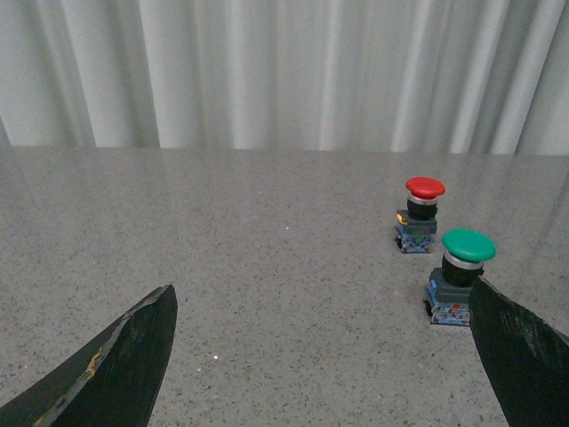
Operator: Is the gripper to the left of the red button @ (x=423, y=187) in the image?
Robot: yes
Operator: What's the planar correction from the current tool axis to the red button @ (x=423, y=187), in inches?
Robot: 5.2 in to the right and 3.2 in down
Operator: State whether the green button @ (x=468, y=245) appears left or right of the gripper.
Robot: right
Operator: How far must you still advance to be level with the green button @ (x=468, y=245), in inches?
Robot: 5.5 in
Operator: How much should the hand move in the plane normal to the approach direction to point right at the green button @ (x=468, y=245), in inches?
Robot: 5.1 in to the right and 3.1 in down
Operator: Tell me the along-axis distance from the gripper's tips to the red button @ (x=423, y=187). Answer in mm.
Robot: 245 mm
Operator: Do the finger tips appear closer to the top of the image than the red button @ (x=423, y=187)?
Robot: no
